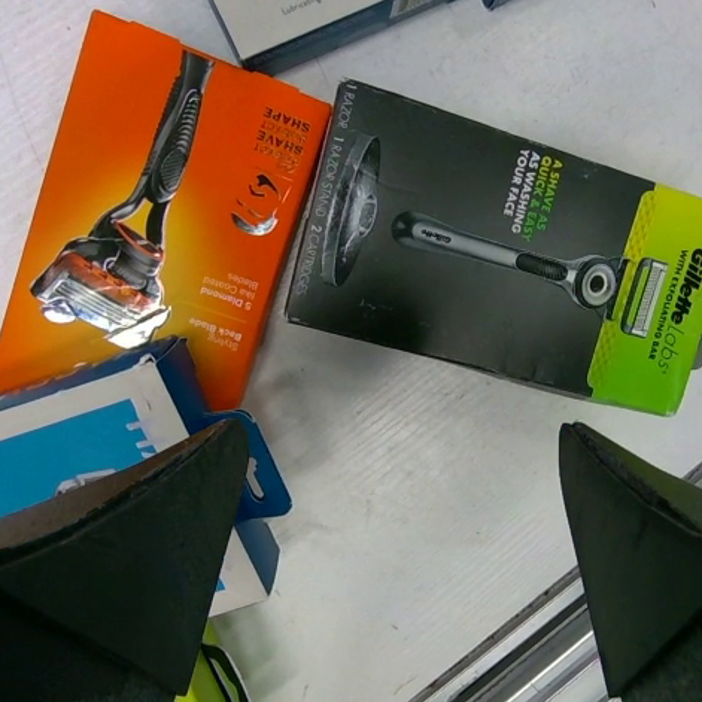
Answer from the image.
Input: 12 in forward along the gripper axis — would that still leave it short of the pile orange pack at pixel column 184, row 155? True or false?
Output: false
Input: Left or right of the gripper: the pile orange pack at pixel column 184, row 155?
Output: left
